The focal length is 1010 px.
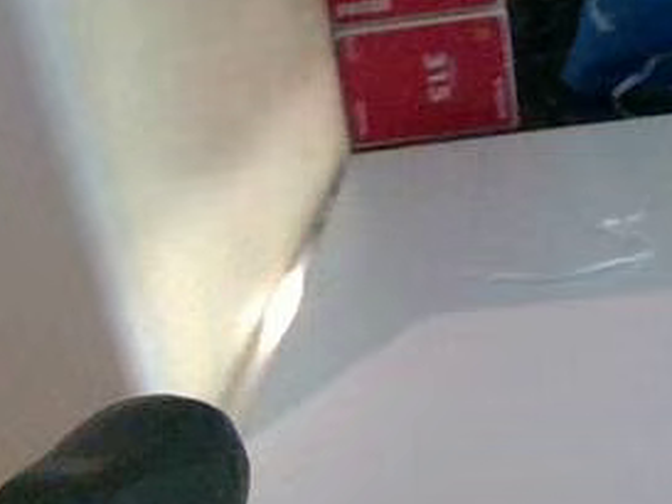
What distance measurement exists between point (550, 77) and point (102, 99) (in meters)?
0.72

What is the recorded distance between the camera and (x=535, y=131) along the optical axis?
86.8cm

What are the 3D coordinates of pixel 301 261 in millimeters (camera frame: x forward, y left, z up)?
(581, 18, -6)

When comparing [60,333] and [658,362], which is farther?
[658,362]

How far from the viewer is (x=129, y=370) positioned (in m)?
0.31

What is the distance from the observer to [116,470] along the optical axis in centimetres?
7.9

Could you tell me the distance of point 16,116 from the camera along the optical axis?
28.4 centimetres

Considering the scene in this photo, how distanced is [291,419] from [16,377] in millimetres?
120

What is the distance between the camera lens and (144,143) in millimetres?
360

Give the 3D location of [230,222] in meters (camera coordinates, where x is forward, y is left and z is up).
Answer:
(0.456, 0.045, 0.012)

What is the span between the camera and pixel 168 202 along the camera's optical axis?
0.38 m

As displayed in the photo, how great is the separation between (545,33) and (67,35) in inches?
31.43

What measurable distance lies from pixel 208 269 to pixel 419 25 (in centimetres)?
50.1

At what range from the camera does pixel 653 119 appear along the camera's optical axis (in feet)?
2.58

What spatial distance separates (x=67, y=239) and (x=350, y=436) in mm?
136

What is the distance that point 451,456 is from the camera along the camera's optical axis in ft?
1.15

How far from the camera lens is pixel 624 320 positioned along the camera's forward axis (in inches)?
16.97

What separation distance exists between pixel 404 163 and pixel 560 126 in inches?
7.28

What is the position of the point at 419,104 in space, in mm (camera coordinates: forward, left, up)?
(872, -74, 126)
